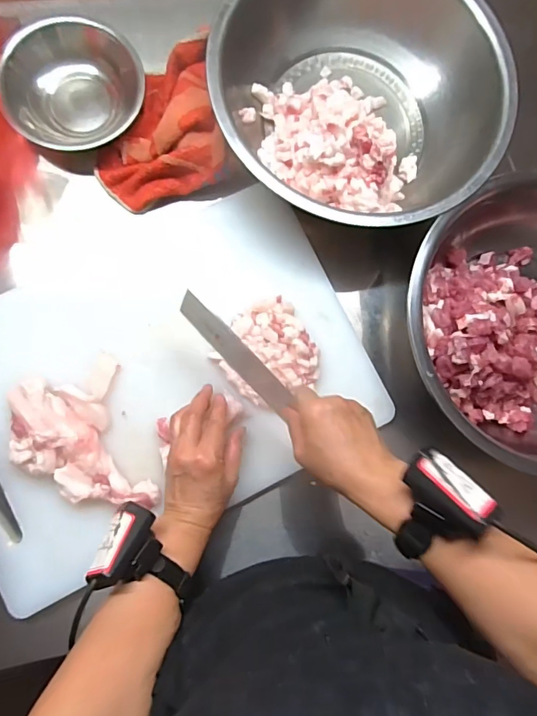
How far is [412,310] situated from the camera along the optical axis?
48.6 cm

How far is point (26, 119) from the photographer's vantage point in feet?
1.807

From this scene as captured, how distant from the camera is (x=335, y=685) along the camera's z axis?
220mm

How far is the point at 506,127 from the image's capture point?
0.517 metres

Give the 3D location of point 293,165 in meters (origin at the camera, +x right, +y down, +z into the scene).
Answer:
(0.030, -0.228, 0.543)

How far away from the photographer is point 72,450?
1.622 feet

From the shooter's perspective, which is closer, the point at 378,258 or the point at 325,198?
the point at 325,198

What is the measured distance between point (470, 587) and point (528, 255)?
0.441 m

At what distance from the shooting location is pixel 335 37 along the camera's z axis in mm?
598

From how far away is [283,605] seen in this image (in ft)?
1.199

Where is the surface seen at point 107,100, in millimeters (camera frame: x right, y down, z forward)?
(-201, -323, 576)

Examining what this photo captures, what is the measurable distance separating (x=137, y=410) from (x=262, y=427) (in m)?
0.145

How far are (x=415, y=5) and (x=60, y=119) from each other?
460mm

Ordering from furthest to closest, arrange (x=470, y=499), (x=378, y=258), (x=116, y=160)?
1. (x=378, y=258)
2. (x=116, y=160)
3. (x=470, y=499)

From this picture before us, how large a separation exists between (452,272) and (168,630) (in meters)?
0.495

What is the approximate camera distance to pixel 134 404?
527 mm

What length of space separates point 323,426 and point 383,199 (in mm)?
313

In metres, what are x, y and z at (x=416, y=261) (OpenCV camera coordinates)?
(0.161, -0.104, 0.494)

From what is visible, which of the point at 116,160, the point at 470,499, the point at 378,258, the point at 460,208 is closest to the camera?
the point at 470,499

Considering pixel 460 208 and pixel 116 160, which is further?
pixel 116 160

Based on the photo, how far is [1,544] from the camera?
498mm

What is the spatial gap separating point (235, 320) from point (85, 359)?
0.178 m
